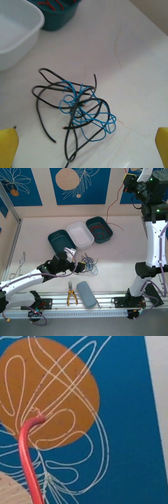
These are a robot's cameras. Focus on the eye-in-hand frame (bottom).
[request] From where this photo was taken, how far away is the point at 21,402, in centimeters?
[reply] 46.1 centimeters
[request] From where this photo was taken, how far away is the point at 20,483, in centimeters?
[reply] 52.3 centimeters
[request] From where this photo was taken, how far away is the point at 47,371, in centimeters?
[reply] 43.4 centimeters
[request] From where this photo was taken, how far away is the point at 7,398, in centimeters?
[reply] 46.5 centimeters
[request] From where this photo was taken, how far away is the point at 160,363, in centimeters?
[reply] 39.3 centimeters
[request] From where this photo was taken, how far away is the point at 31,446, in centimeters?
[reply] 48.6 centimeters
